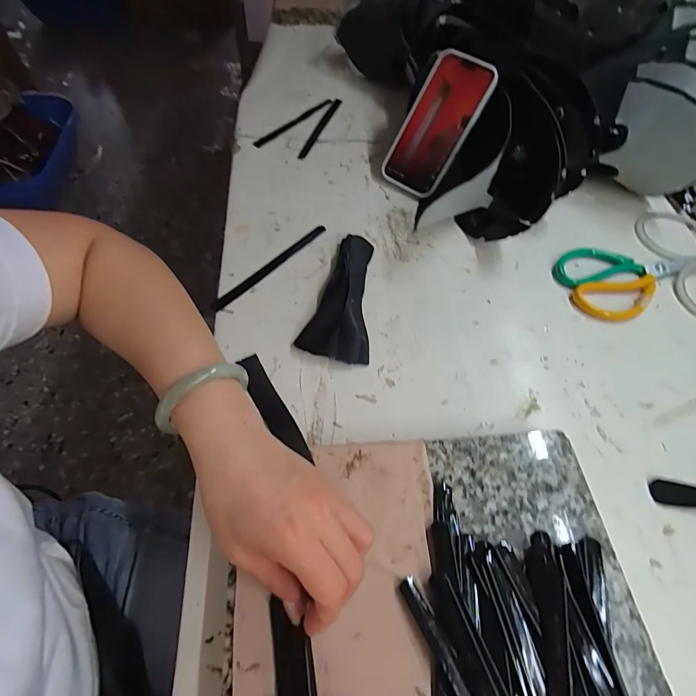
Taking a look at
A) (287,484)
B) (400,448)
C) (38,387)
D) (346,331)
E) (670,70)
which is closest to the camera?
(287,484)

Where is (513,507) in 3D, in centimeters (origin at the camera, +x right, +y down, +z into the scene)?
(12.7, 12.3, 30.1)

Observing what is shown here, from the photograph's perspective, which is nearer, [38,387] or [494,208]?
[494,208]

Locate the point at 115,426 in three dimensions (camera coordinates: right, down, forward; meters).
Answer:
(-0.625, 0.212, 1.053)

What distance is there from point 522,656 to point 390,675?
0.083m

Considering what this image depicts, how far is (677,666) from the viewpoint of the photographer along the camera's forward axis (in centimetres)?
27.3

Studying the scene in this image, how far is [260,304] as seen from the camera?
425mm

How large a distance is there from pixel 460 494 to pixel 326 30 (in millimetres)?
859

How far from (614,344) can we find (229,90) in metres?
2.041

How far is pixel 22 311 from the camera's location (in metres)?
0.248

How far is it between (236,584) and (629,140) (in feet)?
2.079

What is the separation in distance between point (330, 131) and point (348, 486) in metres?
0.540

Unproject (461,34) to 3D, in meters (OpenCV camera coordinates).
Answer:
(0.160, -0.442, 0.552)

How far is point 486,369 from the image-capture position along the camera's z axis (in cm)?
39.2

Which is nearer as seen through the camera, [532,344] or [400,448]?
[400,448]

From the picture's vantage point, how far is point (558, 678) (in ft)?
0.780

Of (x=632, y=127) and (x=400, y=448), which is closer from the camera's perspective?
(x=400, y=448)

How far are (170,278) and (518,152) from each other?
1.521 feet

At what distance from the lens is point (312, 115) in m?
0.626

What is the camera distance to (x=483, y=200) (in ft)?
1.562

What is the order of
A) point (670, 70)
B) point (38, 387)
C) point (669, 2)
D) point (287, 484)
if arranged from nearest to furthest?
point (287, 484) < point (670, 70) < point (669, 2) < point (38, 387)

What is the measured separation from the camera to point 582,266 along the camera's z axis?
0.479 meters

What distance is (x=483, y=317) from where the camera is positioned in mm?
428
